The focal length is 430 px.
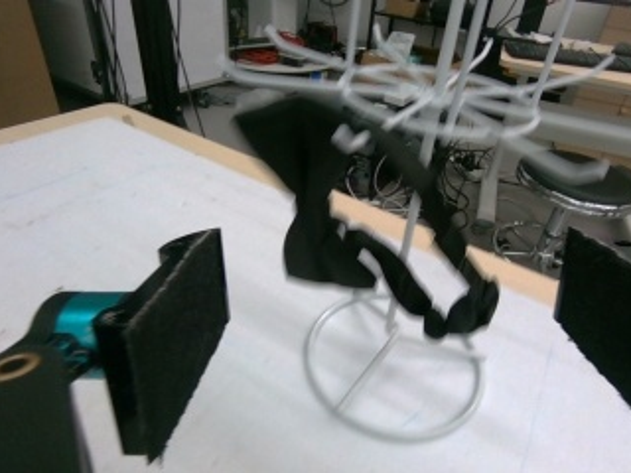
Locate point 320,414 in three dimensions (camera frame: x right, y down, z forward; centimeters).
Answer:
(0.4, 12.2, 29.2)

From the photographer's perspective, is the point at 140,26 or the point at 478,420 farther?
the point at 140,26

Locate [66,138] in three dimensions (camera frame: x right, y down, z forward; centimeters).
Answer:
(-34.0, -13.4, 60.9)

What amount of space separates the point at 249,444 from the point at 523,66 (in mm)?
1341

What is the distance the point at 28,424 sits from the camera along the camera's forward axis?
0.051 metres

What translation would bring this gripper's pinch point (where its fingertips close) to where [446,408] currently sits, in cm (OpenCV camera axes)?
(7.7, 11.7, 18.7)

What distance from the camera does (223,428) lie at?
0.281 meters

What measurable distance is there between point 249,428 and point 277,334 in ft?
0.267

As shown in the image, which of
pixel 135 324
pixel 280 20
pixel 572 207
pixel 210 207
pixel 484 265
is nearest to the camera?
pixel 135 324

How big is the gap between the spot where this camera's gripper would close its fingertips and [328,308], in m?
0.262

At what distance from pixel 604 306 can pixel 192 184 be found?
1.622ft

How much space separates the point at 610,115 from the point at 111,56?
1.834 meters

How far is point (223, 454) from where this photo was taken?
268 mm

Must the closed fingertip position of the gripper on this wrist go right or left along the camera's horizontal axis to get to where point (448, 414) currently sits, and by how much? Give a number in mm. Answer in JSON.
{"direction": "right", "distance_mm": 77}

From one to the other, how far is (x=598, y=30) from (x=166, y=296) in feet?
8.138

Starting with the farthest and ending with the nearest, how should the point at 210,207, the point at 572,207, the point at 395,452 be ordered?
the point at 572,207 > the point at 210,207 > the point at 395,452

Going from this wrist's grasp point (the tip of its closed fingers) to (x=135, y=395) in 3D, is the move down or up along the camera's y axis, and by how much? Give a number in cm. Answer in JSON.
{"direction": "down", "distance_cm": 1.8}

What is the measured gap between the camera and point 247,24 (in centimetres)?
309.8

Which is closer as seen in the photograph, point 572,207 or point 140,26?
point 572,207

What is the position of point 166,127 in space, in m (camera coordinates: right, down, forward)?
(-0.234, -0.173, 0.695)

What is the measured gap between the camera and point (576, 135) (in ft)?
5.336

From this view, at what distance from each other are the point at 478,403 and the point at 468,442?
3.2 cm

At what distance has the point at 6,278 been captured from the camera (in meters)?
0.383

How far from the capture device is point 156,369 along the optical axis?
0.073 metres

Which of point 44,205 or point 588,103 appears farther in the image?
point 588,103

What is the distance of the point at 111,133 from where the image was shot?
2.070 ft

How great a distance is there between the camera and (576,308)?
3.63 inches
